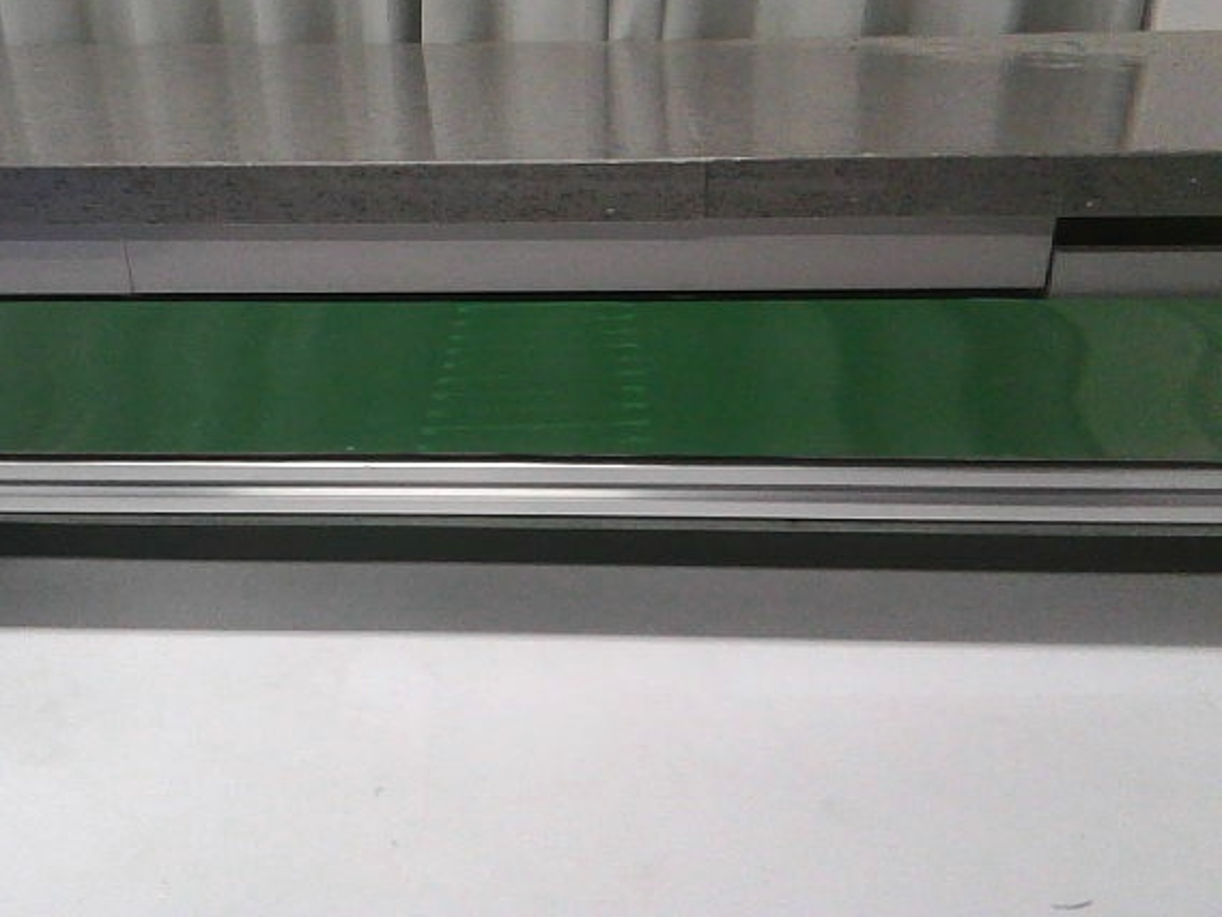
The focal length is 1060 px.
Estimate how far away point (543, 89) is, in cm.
124.4
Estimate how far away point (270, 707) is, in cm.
34.5
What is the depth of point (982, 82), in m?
1.24
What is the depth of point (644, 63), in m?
1.22
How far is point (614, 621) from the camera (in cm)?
38.4
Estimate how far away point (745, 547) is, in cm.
42.3
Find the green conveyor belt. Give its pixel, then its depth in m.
(764, 377), 0.405 m
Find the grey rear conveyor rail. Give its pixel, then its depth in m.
(1143, 257), 0.669 m
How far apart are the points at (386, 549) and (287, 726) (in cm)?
10.1
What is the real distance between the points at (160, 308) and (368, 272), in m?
0.22
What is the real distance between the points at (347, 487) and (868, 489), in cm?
17.8
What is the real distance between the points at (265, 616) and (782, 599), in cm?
19.0
